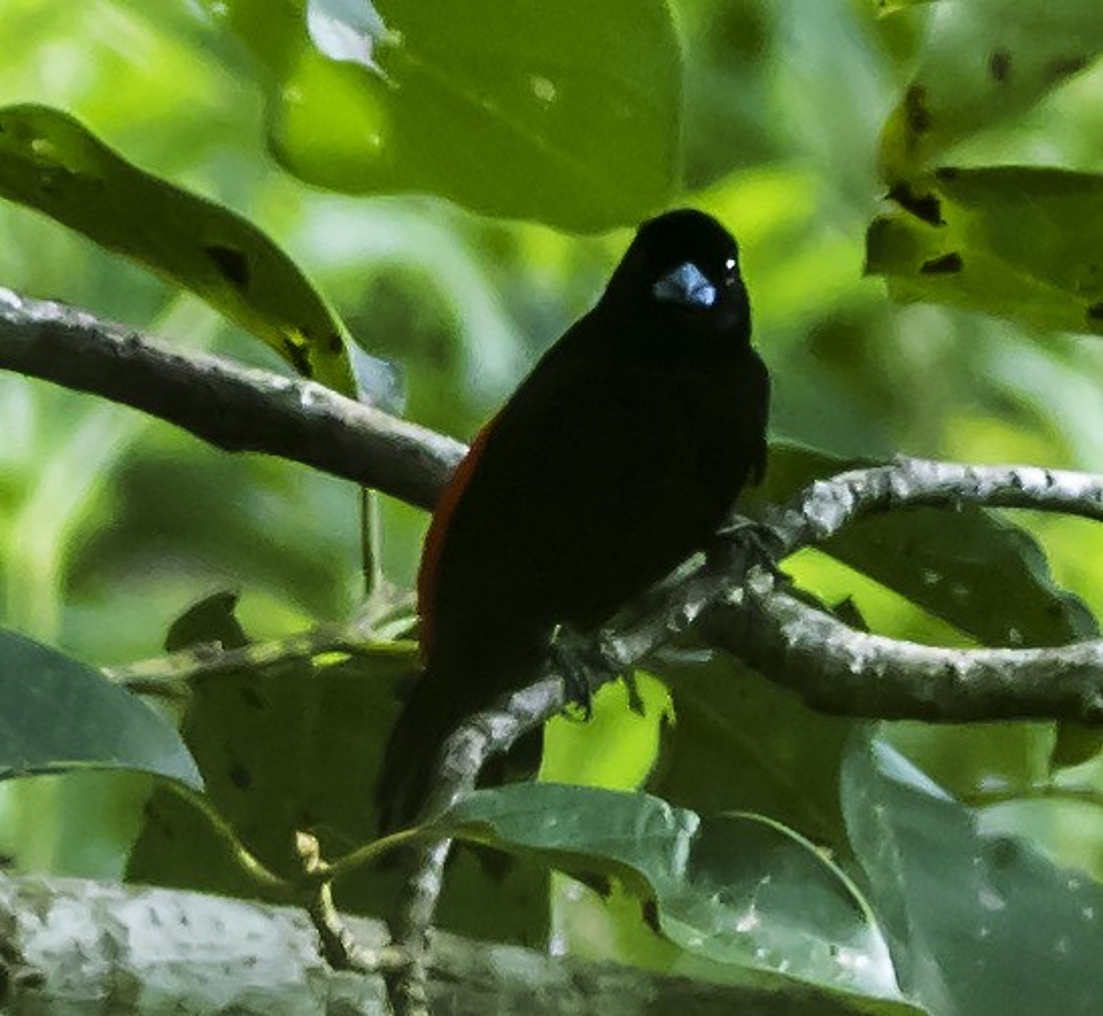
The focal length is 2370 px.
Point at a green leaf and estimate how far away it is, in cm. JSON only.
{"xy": [698, 877], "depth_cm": 46.0}
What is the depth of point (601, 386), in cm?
56.3
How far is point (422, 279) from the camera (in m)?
0.724
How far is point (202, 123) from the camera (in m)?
0.705
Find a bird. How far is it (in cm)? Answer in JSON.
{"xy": [583, 486], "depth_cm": 56.4}
